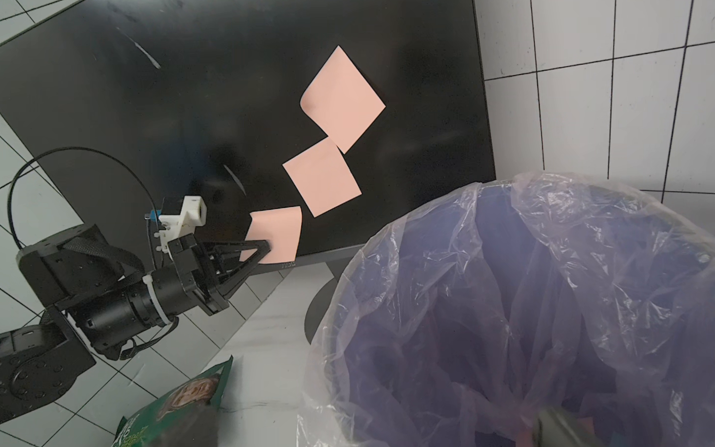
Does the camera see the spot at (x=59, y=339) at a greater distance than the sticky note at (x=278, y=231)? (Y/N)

N

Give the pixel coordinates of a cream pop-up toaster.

no cream pop-up toaster visible

